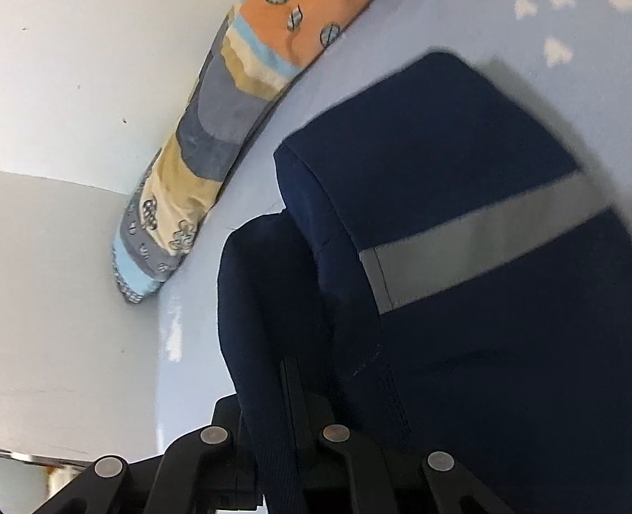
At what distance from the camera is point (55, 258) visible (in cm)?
101.1

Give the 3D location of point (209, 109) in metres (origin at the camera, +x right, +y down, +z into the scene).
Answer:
(-0.205, -0.300, 0.623)

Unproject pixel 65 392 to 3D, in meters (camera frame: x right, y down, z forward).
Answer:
(-0.787, 0.429, 0.816)

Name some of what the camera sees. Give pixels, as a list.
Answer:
- navy garment [518,340]

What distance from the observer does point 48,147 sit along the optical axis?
1.024 metres

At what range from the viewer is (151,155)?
1.245 metres

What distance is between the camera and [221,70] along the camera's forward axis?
58.4 centimetres

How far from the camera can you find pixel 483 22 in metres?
0.294

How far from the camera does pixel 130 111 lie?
1.050 meters

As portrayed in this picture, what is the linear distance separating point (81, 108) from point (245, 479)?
1.363 m

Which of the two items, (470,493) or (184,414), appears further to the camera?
(184,414)

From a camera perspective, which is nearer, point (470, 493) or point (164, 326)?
point (470, 493)

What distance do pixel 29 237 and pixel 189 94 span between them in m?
0.823

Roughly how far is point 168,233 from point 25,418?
0.773 meters

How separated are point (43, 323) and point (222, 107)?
934 millimetres

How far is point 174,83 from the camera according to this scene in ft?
3.357

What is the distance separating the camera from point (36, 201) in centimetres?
106.1

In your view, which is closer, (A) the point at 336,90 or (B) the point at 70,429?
(A) the point at 336,90
